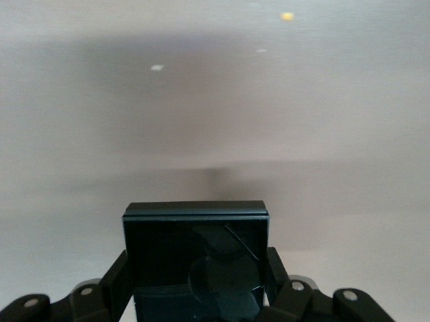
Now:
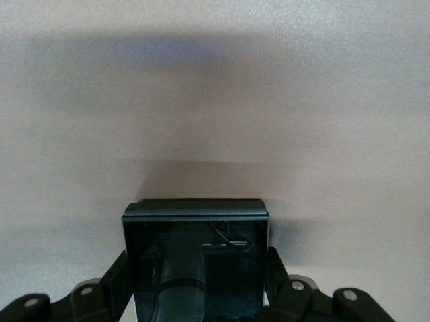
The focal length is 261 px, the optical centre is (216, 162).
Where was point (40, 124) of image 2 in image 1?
[279, 176]
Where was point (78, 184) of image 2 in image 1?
[292, 211]
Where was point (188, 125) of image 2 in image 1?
[377, 170]
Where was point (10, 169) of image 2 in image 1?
hidden
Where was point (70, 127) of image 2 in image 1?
[298, 176]
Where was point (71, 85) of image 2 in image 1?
[307, 152]
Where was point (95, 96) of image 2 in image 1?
[321, 157]
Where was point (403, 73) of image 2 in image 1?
out of view
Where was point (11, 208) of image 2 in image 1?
hidden
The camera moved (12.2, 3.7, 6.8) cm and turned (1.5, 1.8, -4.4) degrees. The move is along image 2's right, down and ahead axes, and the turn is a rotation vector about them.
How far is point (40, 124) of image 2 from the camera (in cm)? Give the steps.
Match in image 1: (279, 176)
Lens distortion: small
Without the rotation = (279, 176) rotated by (-1.5, -1.8, 4.4) degrees = (269, 187)
Parallax in x = 269 − 40 = 229 px
Pixels from centre = 269 − 216 = 53 px
Depth = (focal length × move right − pixels from centre × move ahead) / parallax = (261 × 12.2 − 53 × 6.8) / 229 = (3184.2 − 360.4) / 229 = 2823.8 / 229 = 12.3 cm
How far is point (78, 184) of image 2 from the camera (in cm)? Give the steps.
Match in image 1: (292, 211)
Lens distortion: small
Without the rotation = (292, 211) rotated by (-1.5, -1.8, 4.4) degrees = (279, 223)
Parallax in x = 279 − 78 = 201 px
Pixels from centre = 279 − 216 = 63 px
Depth = (focal length × move right − pixels from centre × move ahead) / parallax = (261 × 12.2 − 63 × 6.8) / 201 = (3184.2 − 428.4) / 201 = 2755.8 / 201 = 13.7 cm
